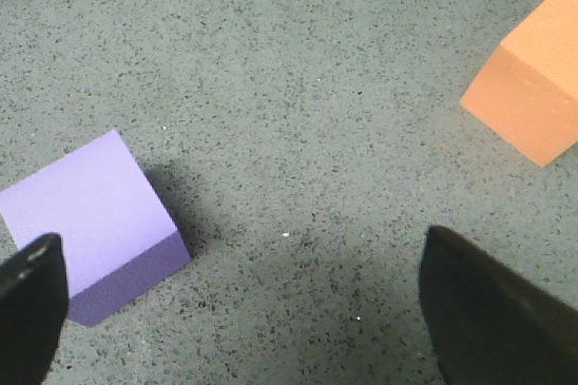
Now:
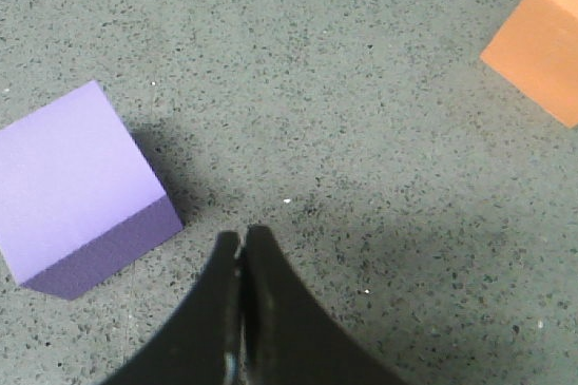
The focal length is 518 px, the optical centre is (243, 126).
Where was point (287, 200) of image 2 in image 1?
[285, 234]
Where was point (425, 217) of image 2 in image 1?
[411, 250]
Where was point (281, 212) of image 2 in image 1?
[280, 245]
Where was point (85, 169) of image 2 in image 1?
[107, 208]
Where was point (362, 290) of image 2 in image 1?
[354, 317]
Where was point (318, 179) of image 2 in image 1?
[313, 215]
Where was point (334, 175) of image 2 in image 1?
[328, 211]
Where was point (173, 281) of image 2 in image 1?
[182, 309]
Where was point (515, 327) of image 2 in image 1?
hidden
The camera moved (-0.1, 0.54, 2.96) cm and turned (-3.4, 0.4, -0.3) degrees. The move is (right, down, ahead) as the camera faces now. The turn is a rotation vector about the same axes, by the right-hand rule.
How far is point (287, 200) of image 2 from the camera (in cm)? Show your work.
In image 1: (285, 234)
Lens distortion: small
With the camera's turn undone = (285, 234) rotated by (3.4, -0.4, 0.3) degrees = (280, 202)
Disparity in x = 280 - 287 = -7 px, too small to triangulate
Depth by eye ~ 25.7 cm
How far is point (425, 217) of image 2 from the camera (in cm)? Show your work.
In image 1: (411, 250)
Lens distortion: small
With the camera's turn undone = (411, 250) rotated by (3.4, -0.4, 0.3) degrees = (404, 219)
Disparity in x = 404 - 425 = -21 px
Pixels from centre = 404 - 243 = 161 px
Depth = (focal length * move right - pixels from centre * move ahead) / disparity = (518 * (-0.1) - 161 * 2.96) / (-21) = (-51.8 - 476.56) / (-21) = -528.36 / (-21) = 25.2 cm
